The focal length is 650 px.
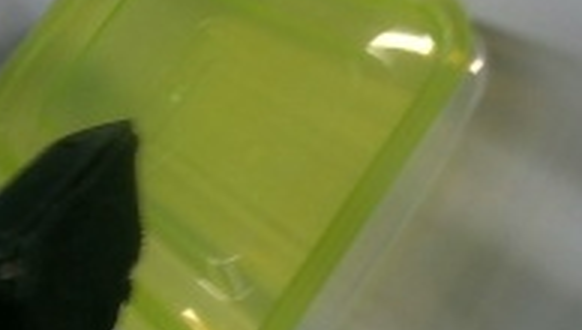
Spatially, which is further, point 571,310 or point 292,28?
point 292,28

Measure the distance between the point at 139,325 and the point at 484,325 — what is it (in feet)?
0.280

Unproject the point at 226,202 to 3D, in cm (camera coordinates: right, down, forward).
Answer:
(-2.1, 1.2, 22.0)

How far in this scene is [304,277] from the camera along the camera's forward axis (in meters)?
0.145

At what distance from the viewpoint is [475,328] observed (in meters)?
0.166

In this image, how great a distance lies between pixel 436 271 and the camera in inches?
6.96

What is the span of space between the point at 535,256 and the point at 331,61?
0.311ft

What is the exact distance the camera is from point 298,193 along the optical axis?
20.8cm

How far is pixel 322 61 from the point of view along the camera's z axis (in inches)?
8.82

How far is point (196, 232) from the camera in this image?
22.1 cm

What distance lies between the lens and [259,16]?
0.802ft

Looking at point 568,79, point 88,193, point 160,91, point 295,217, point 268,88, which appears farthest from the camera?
point 160,91

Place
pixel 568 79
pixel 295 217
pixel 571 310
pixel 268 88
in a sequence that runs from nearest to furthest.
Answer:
pixel 571 310 → pixel 568 79 → pixel 295 217 → pixel 268 88

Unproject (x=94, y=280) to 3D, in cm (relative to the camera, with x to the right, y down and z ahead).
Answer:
(-2.3, 1.4, 7.8)

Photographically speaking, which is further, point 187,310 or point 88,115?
point 88,115

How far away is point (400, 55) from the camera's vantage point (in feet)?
0.683

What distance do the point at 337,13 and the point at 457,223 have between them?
8.8 cm

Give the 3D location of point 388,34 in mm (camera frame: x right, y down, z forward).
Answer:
(32, -43, 212)

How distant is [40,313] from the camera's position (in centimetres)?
6.5

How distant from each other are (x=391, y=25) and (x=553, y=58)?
5.3cm

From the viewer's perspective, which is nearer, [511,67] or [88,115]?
[511,67]

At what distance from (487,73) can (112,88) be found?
0.481ft

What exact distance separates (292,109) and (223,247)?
0.168 ft
